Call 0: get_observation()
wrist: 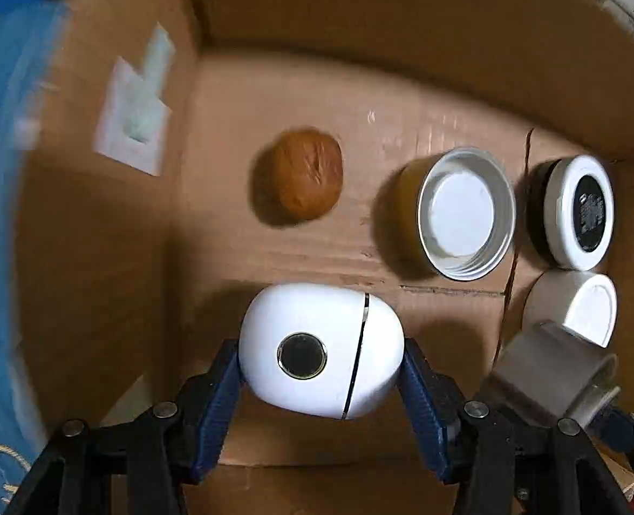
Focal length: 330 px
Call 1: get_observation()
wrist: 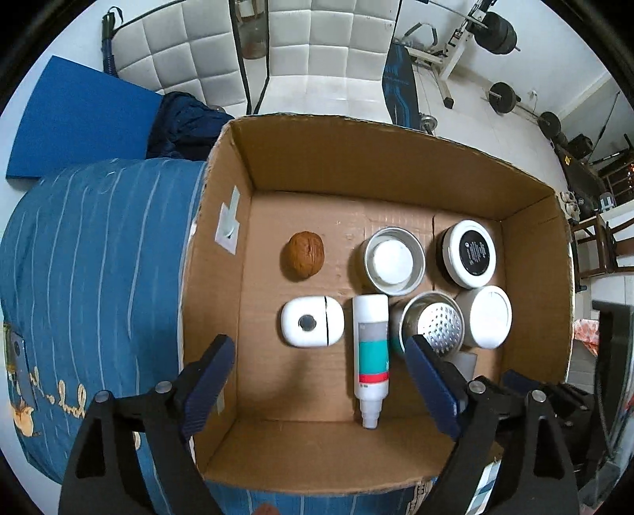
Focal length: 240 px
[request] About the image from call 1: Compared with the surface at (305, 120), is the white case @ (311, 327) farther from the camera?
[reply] Yes
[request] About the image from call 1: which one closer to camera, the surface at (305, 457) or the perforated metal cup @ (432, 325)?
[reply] The surface at (305, 457)
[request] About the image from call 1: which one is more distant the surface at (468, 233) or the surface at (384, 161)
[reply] The surface at (468, 233)
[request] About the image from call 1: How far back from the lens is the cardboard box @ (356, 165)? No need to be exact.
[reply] 8 inches
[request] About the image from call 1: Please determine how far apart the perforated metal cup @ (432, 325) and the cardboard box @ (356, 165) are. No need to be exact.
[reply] 6 inches
